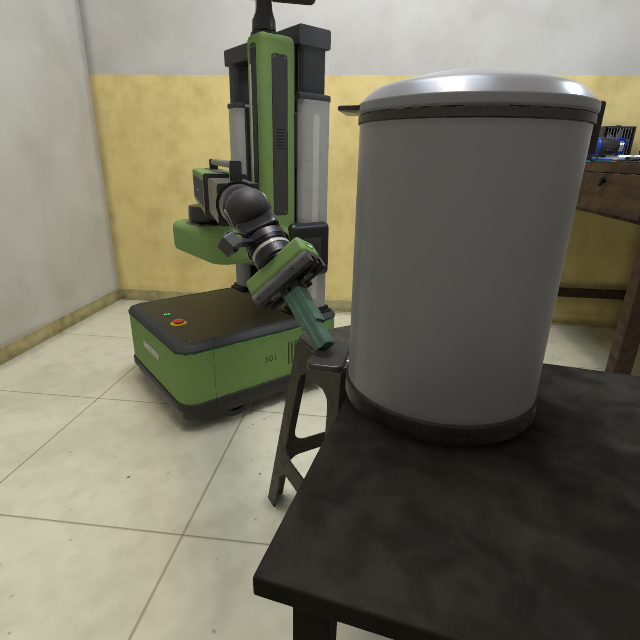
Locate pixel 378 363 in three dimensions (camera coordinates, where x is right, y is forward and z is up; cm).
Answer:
(6.8, 51.2, -5.0)

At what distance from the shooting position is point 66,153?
195.3 centimetres

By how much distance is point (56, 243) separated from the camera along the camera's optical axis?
75.71 inches

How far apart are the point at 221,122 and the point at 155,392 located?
4.307 feet

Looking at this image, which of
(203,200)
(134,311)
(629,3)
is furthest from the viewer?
(629,3)

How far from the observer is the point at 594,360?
5.910 feet

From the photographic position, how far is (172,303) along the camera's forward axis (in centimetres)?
152.7

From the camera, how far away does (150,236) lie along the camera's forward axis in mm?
2305

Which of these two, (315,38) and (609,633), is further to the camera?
(315,38)

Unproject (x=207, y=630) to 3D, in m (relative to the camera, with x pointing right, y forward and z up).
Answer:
(-0.190, 0.745, -0.523)

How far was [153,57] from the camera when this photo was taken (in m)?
2.015

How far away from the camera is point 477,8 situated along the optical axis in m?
1.812

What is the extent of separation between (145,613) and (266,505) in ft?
1.038

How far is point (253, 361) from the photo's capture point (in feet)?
4.343

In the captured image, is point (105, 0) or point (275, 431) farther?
point (105, 0)

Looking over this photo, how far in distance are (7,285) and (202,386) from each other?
39.80 inches

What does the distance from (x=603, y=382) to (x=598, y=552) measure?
1.164 ft

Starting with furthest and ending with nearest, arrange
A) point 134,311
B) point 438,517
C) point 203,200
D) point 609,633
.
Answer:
1. point 134,311
2. point 203,200
3. point 438,517
4. point 609,633

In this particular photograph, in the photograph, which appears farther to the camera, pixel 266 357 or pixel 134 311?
pixel 134 311

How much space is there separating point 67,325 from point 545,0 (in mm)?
2450

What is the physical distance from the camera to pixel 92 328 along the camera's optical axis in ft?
6.638

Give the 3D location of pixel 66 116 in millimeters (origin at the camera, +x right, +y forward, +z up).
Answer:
(-1112, 1939, 893)

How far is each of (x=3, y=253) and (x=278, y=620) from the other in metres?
1.611
